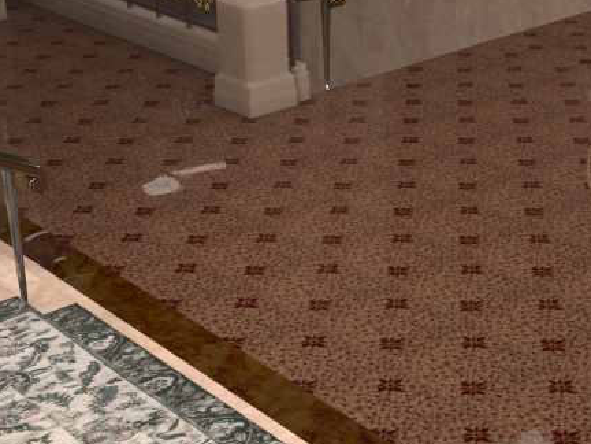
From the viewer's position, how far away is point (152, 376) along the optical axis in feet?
17.6

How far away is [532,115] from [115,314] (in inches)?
151

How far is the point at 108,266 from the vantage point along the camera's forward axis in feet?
22.0

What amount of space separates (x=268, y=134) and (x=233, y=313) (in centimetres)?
256

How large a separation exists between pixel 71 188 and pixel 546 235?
299cm

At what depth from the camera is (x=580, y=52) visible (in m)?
10.0

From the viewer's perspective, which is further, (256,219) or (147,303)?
(256,219)

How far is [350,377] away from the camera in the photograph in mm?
5595

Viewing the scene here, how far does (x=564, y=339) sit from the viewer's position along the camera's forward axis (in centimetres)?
585

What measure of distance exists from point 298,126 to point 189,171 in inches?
42.0

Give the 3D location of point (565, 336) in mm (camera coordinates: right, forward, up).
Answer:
(1330, 5876, -562)

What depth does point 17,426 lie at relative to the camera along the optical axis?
4.28m

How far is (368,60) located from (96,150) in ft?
22.6

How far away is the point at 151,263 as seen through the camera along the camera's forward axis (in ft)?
22.1

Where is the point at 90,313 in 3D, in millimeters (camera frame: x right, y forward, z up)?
(-1003, 5922, -449)

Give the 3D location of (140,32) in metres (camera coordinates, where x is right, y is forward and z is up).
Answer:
(-1.33, 10.49, 1.61)

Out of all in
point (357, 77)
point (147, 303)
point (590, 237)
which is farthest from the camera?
point (357, 77)

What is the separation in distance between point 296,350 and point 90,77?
4.63 metres

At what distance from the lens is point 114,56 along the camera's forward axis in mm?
10267

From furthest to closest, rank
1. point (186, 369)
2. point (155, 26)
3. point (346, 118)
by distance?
1. point (155, 26)
2. point (346, 118)
3. point (186, 369)

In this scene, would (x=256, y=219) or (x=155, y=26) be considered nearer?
(x=256, y=219)

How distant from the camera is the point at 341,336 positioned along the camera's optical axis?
594 cm

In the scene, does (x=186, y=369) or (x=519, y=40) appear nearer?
(x=186, y=369)
